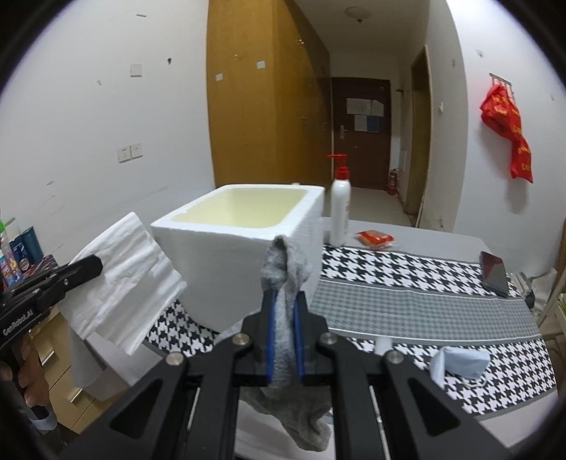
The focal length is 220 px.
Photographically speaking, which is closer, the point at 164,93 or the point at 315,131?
the point at 164,93

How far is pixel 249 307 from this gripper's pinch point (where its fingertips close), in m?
0.105

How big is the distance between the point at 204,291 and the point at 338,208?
31.0 cm

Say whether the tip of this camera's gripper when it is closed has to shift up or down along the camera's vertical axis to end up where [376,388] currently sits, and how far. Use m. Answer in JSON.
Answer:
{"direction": "down", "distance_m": 0.019}

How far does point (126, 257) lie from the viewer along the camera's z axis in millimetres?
161

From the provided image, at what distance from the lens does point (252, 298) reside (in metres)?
0.212

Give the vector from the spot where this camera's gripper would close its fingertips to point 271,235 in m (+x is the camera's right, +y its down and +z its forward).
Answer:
(-0.011, -0.041, 0.047)

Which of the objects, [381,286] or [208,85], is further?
[208,85]

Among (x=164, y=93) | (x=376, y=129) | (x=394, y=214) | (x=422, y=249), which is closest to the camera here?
(x=422, y=249)

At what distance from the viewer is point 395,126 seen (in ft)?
9.801

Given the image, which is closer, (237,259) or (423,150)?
(237,259)

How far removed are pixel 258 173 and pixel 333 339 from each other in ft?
5.292

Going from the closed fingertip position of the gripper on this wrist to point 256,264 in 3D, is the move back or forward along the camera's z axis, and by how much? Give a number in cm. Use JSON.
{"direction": "forward", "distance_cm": 6.0}

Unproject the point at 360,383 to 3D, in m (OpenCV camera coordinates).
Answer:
(0.024, 0.045, 0.055)

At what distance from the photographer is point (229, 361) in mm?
67

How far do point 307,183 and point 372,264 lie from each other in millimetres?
2012

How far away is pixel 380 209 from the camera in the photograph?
2.803 m

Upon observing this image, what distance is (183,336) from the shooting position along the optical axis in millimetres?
271

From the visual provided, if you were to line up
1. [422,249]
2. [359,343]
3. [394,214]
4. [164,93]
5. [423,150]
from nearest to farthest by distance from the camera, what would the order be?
[359,343] < [422,249] < [164,93] < [423,150] < [394,214]

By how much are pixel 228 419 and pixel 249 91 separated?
1689mm

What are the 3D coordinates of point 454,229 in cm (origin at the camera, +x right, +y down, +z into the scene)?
(114.0, -7.5, 111.4)

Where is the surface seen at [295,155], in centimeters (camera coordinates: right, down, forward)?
(11.2, -77.0, 183.9)

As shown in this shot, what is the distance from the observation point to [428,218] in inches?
66.19

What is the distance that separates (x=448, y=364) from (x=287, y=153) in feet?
5.589

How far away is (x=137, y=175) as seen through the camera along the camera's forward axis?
102.6 centimetres

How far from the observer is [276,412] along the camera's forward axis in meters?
0.093

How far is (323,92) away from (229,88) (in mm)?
1922
